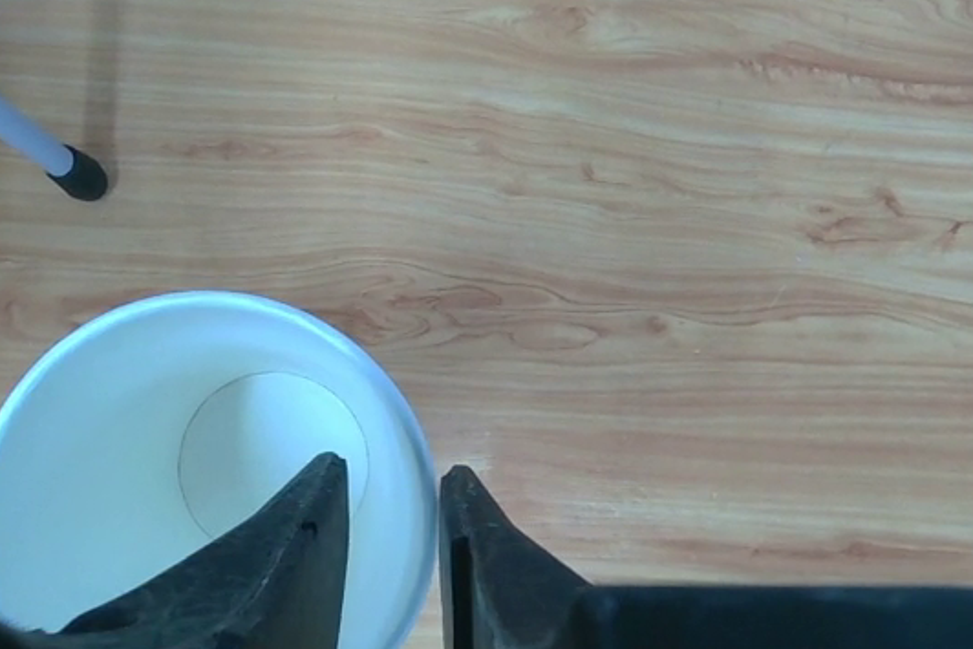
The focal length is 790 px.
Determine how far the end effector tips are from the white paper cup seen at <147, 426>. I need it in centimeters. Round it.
approximately 9 cm
